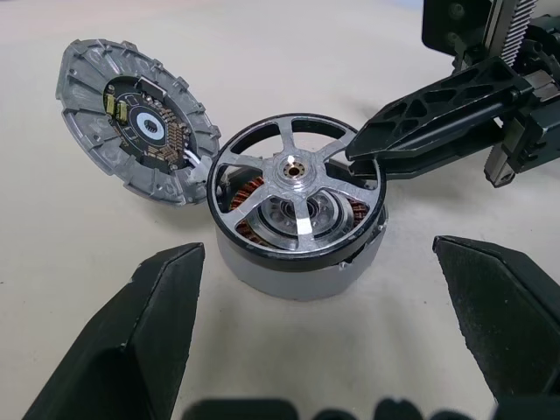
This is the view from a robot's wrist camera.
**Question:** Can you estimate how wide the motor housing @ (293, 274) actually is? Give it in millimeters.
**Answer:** Roughly 71 millimeters.

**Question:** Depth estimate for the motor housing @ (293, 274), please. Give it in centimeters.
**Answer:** The depth is 15.4 centimeters.

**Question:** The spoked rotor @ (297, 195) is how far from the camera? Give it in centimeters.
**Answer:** Depth: 14.5 centimeters.

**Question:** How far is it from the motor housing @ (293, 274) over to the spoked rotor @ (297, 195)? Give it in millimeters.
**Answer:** Roughly 36 millimeters.

